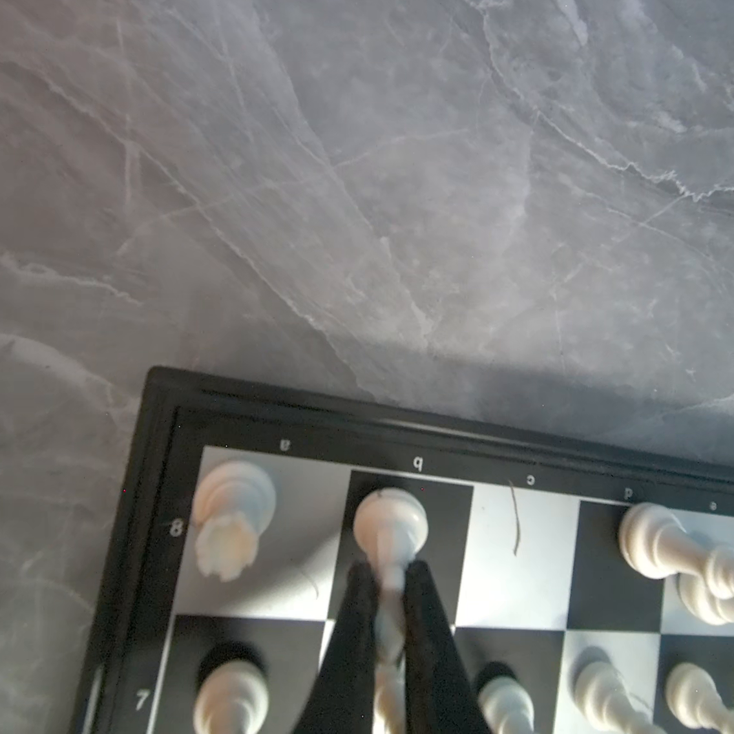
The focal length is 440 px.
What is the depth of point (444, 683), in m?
0.062
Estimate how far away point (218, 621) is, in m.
0.102
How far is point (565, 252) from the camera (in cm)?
15.9
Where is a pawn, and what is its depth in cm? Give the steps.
Pixel: (232, 703)
Edge pixels: (197, 696), (268, 696)
Span in the image = 268 - 197 = 71 px
Physical span ~ 1.5 cm
Depth = focal length * physical span / span in the image = 440 * 1.5 / 71 = 9.3 cm
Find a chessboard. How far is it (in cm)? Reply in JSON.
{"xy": [524, 498], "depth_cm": 12.6}
